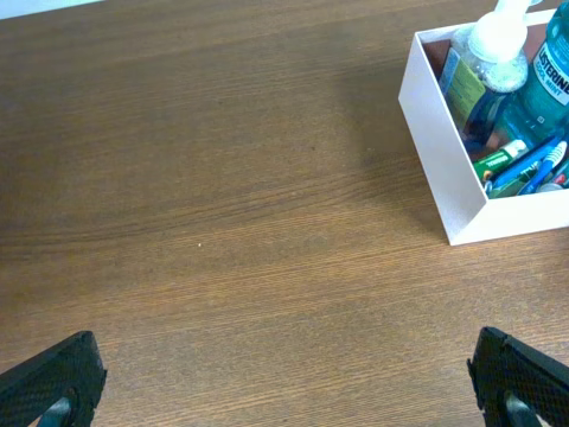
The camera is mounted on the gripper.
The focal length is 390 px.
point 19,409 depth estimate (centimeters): 6.8
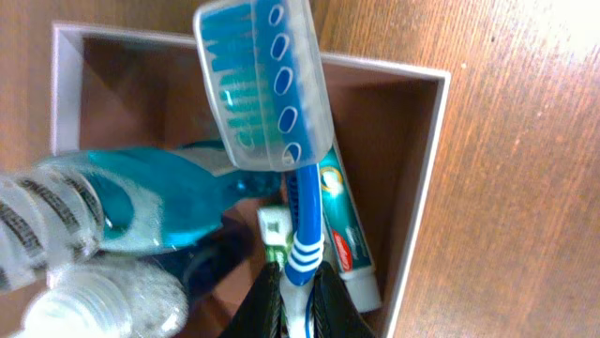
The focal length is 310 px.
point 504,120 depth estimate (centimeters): 19.3
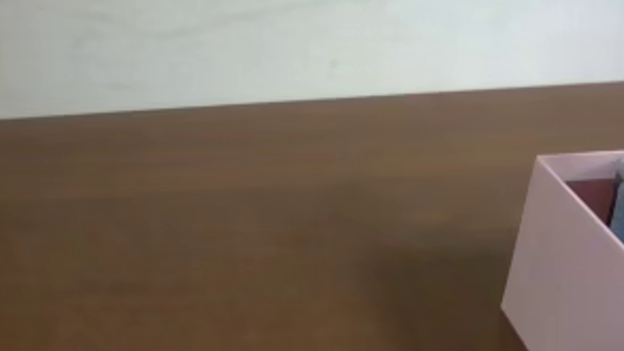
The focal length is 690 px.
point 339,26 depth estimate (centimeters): 61.5
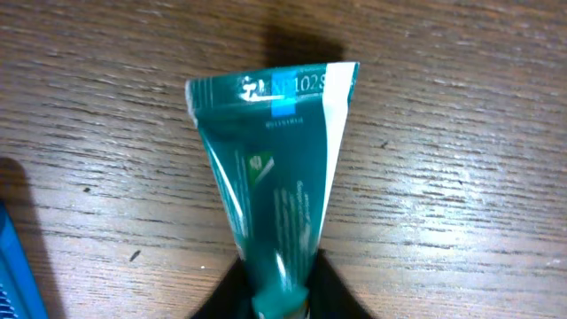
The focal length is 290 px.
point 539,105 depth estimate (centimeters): 6.8
